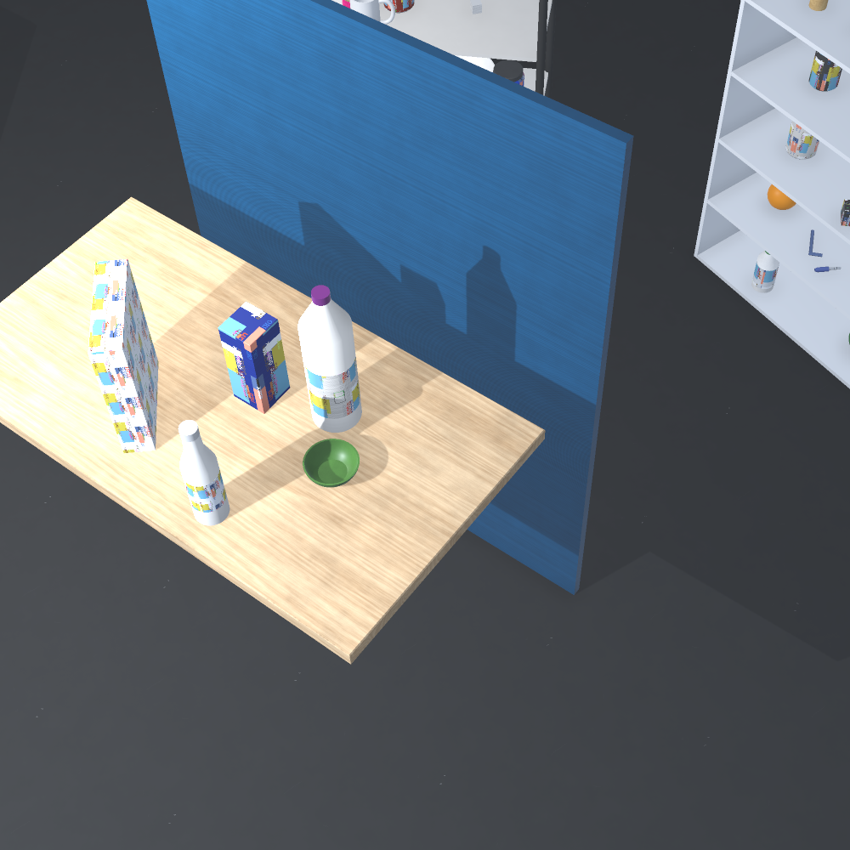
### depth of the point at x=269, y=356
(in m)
2.27m.

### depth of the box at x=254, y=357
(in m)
2.23m.

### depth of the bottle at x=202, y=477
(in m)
2.11m.

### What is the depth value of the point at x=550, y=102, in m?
2.02m.

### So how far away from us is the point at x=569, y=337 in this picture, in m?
2.36m.

